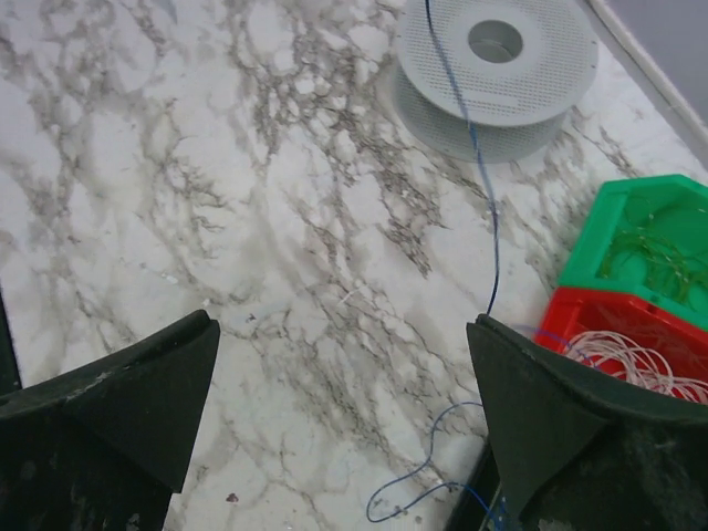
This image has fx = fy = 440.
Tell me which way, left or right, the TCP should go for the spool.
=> right
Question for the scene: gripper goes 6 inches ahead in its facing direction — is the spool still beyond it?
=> yes
